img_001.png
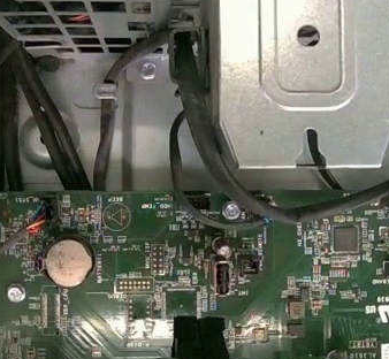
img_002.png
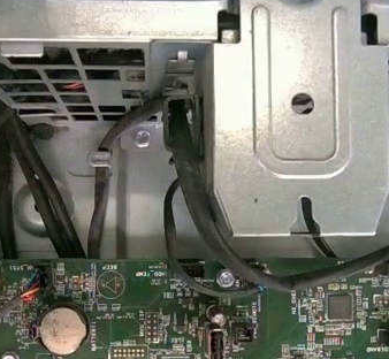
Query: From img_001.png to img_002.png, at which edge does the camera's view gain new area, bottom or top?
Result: Top.
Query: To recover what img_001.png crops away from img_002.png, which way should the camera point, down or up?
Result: Up.
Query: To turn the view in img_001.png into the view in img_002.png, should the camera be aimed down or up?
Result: Up.
